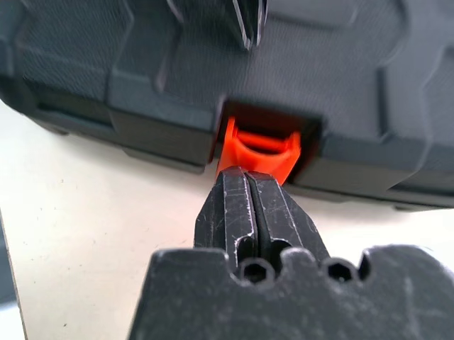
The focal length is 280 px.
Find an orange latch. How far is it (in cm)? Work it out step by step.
Position in the image: (272, 156)
Endpoints: (223, 146), (296, 162)
Span in the image = sqrt((296 - 223)**2 + (162 - 146)**2) = 75 px
Physical span ~ 2.6 cm
Distance = focal length * physical span / span in the image = 280 * 2.6 / 75 = 9.7 cm
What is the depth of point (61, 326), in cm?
12.3
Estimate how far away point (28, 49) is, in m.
0.102
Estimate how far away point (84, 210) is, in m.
0.140
